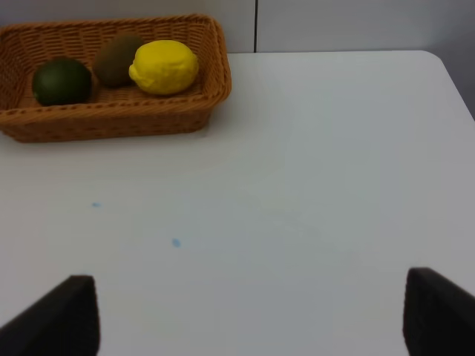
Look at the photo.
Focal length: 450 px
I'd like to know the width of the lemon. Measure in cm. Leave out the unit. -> 8.3
